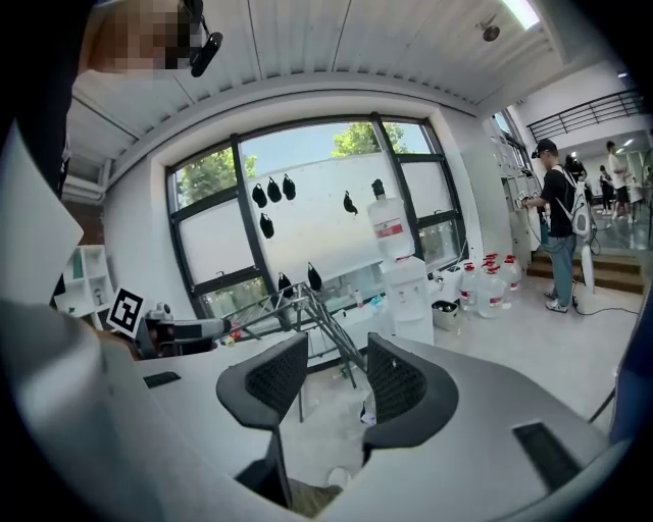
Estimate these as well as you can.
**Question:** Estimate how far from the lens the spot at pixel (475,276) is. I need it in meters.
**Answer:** Approximately 1.255 meters.

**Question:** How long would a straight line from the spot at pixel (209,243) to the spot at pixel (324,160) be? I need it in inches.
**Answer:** Approximately 58.8 inches.

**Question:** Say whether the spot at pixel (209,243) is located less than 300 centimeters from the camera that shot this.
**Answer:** Yep.

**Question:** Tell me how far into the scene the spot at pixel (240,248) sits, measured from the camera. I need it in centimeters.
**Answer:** Approximately 138.8 centimeters.

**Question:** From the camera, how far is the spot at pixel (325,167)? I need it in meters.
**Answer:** Approximately 1.502 meters.

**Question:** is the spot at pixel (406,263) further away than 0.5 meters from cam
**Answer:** Yep.

